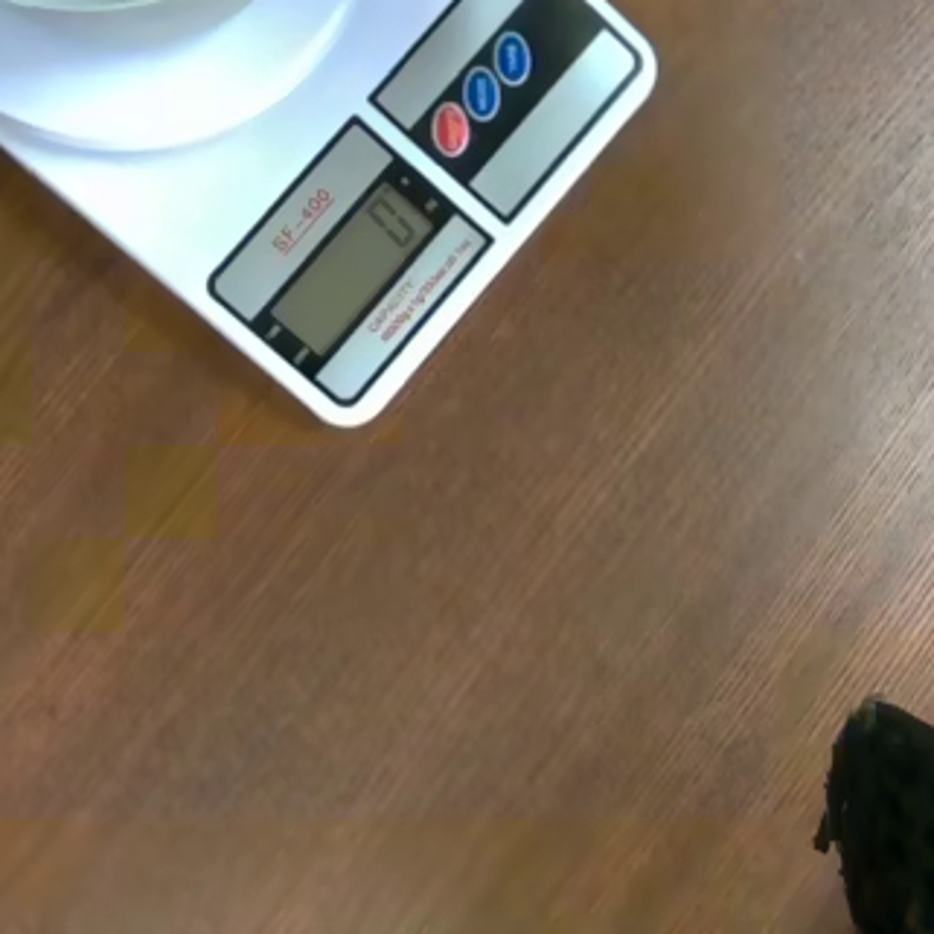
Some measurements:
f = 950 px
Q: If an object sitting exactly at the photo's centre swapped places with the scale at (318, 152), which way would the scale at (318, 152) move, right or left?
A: right
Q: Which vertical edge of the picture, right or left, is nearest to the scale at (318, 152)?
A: left
